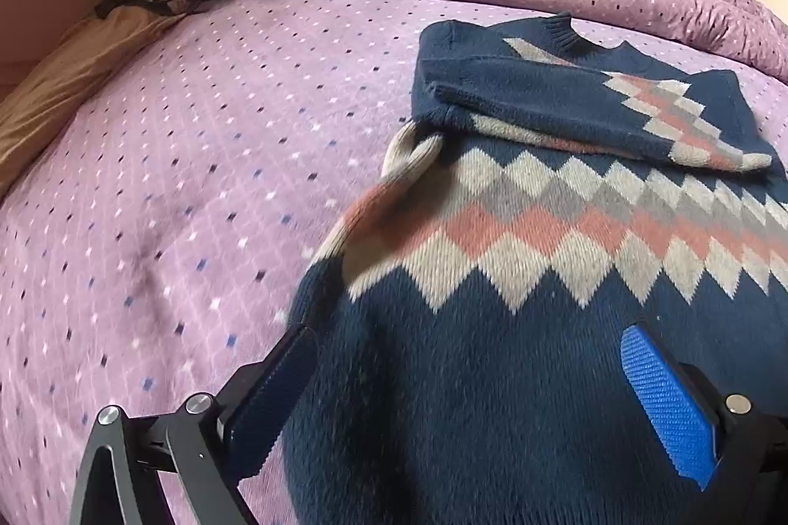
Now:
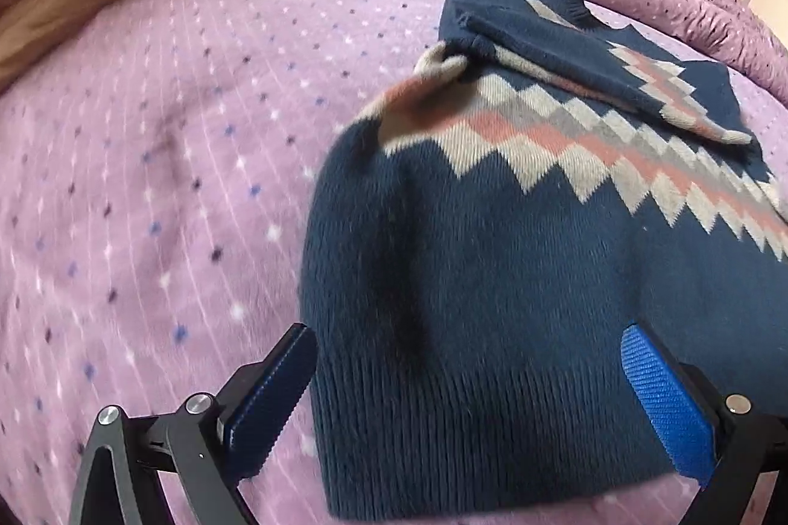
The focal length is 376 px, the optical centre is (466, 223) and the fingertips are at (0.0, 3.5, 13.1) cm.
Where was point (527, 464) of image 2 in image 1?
out of view
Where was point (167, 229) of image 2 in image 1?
[158, 382]
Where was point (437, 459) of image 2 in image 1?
out of view
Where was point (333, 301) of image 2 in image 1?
[314, 479]
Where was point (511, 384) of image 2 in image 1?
out of view
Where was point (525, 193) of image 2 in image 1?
[514, 314]
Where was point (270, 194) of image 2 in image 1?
[246, 344]
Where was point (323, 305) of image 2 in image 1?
[305, 483]
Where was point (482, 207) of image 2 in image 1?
[464, 342]
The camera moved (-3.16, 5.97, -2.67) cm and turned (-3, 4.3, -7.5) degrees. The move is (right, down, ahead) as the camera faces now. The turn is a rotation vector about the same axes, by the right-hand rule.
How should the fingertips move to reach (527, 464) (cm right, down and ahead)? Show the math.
Match in image 1: out of view, so can't triangulate
Depth by eye ≈ 14.4 cm
Right of the camera ≈ 2.8 cm
Down from the camera ≈ 11.1 cm
Offset = (right, down, depth) - fingertips = (2.8, 11.1, 14.4) - (0.0, 3.5, 13.1) = (2.8, 7.6, 1.3) cm
Would closing now pinch that exact spot? no
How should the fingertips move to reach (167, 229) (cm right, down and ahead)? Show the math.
Match in image 1: (158, 382)
Lens distortion: too large to triangulate
Depth by eye ≈ 16.9 cm
Right of the camera ≈ -17.6 cm
Down from the camera ≈ 0.3 cm
Offset = (right, down, depth) - fingertips = (-17.6, 0.3, 16.9) - (0.0, 3.5, 13.1) = (-17.6, -3.2, 3.8) cm
Would closing now pinch that exact spot? no
